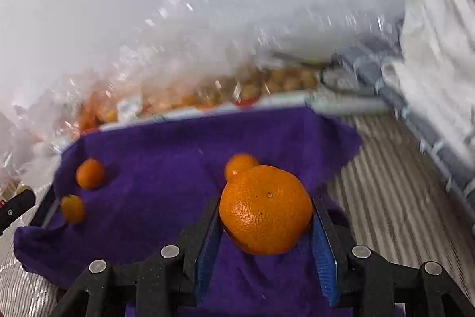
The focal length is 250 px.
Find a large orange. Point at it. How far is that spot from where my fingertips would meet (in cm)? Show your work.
Where the fingertips would meet: at (267, 209), depth ~ 12.9 cm
Large orange: at (266, 209), depth ~ 9.7 cm
Forward = object depth - fingertip depth = 9.7 - 12.9 = -3.2 cm
Right of the fingertips ~ -0.1 cm
Down from the fingertips ~ -0.9 cm
Straight-line distance = sqrt(forward**2 + right**2 + down**2) = sqrt((-3.2)**2 + (-0.1)**2 + (-0.9)**2) = 3.3 cm
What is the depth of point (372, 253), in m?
0.074
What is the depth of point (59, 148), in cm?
31.6
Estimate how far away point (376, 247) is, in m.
0.157
